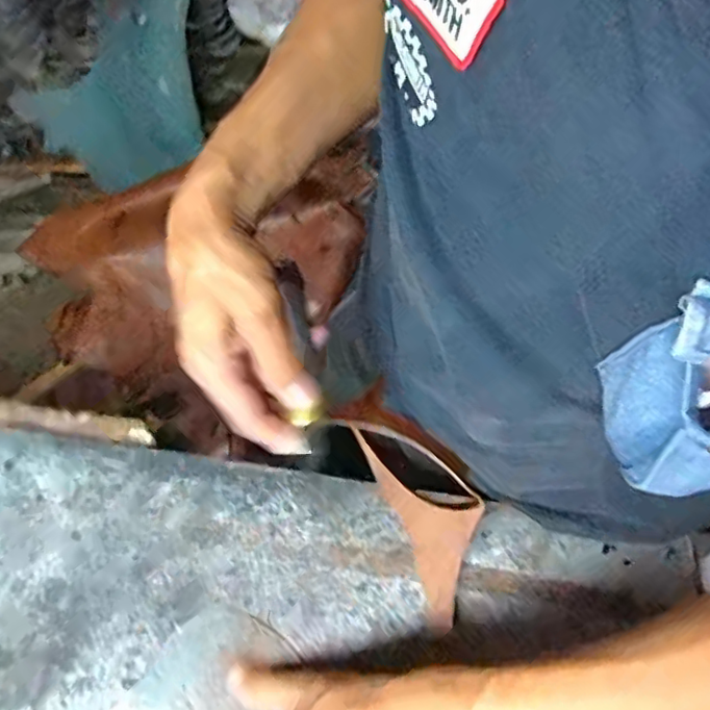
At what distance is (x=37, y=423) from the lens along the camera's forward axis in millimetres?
487

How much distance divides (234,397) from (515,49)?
0.220 meters

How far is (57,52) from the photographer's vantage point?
1.433m

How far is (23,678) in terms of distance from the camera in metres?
0.410

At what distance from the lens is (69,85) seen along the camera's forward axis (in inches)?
60.32

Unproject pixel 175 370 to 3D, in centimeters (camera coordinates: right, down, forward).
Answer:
(-41.9, 3.5, 146.1)

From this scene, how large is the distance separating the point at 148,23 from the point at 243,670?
133.9 cm

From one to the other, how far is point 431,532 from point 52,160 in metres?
1.572

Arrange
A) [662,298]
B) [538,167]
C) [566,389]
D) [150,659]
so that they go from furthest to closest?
[150,659] → [566,389] → [538,167] → [662,298]

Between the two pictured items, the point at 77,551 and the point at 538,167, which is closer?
the point at 538,167

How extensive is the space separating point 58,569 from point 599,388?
0.379 meters

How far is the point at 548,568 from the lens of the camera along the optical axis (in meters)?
0.420

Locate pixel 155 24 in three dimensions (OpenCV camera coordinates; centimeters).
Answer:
(-42.0, -69.7, 131.9)

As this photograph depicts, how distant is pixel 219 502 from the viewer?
1.483 ft

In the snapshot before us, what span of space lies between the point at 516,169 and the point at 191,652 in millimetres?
358

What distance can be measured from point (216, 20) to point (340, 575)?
1325 mm

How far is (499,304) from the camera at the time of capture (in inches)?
11.76

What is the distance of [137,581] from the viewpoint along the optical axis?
0.431 metres

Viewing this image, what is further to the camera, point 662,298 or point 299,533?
point 299,533

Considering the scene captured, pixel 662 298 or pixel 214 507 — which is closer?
pixel 662 298

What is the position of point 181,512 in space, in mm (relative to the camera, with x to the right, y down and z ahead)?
(-124, 113, 450)

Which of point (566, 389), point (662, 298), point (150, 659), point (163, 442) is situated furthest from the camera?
point (163, 442)

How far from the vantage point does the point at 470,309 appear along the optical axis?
31.1cm
